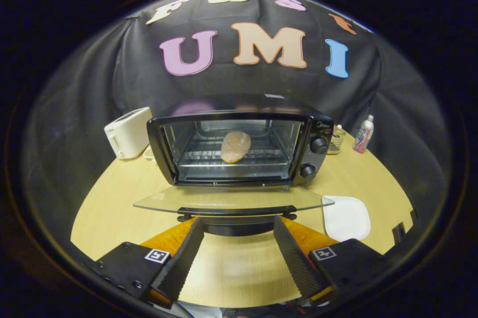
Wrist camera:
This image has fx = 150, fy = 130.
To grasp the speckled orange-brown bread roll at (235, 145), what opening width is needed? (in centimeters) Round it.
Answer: roughly 5 cm
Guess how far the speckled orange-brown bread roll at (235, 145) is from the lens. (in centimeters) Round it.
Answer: 27 cm, roughly.
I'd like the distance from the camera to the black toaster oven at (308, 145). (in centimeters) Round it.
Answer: It's 24 cm away.
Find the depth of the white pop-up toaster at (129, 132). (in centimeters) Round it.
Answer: About 37 cm from the camera.
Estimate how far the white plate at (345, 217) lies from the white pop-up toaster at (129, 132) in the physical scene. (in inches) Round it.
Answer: About 26 in apart.
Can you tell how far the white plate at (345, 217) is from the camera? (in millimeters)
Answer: Approximately 232 mm.
